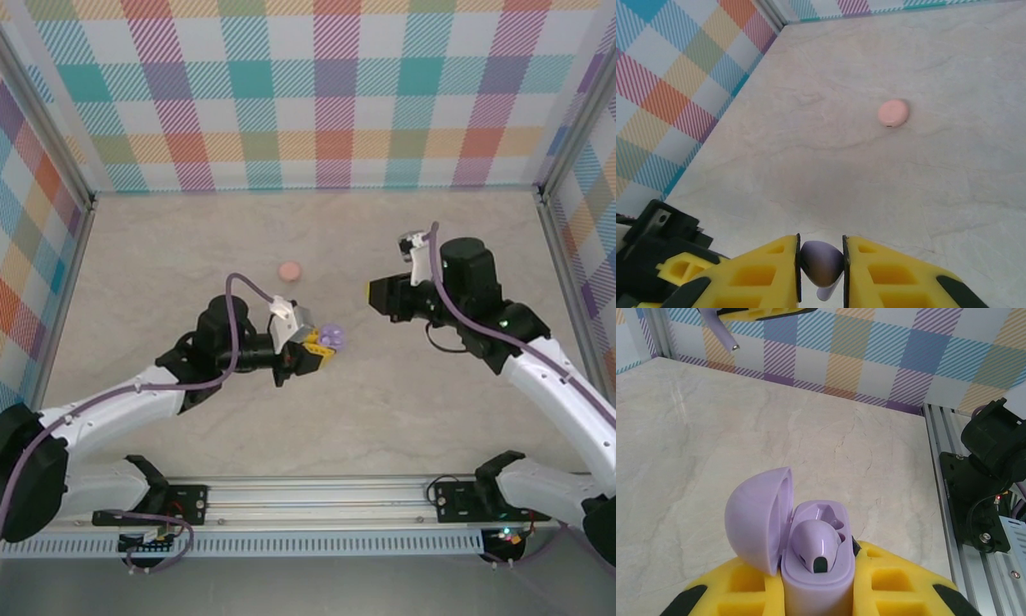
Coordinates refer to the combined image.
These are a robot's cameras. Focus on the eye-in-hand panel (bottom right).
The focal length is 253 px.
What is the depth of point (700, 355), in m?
0.72
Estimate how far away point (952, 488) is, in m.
0.40
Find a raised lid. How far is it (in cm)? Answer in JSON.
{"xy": [758, 516], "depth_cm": 6.2}
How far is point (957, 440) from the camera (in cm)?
53.6
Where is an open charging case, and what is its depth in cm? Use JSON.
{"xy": [808, 580], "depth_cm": 6.3}
